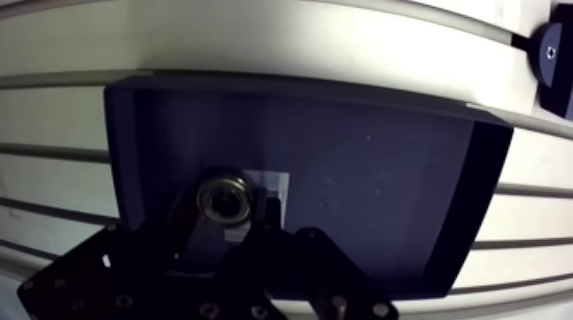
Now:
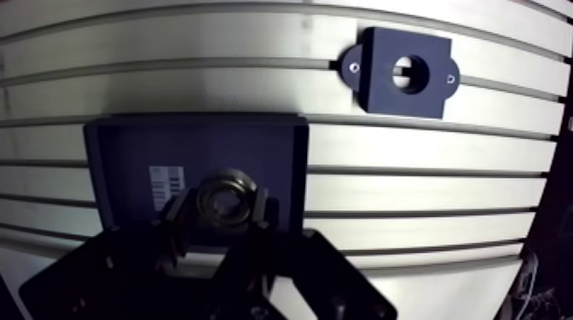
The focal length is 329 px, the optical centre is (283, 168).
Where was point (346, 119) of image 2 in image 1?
[524, 121]
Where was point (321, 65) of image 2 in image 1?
[504, 39]
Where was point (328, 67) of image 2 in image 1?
[512, 43]
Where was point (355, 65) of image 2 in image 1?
[552, 49]
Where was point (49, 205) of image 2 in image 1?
[43, 215]
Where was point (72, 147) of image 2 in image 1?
[82, 126]
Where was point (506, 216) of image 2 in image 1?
out of view
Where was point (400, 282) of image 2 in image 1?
[513, 318]
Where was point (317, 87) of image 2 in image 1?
[504, 70]
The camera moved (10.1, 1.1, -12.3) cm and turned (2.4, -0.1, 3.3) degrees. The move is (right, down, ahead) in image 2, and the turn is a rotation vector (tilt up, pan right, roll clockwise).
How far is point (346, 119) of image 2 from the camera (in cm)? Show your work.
Match in image 1: (524, 121)
Lens distortion: too large to triangulate
Depth ≈ 30.3 cm
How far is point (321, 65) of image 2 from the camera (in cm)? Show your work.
Match in image 1: (504, 39)
Lens distortion: too large to triangulate
Depth ≈ 28.7 cm
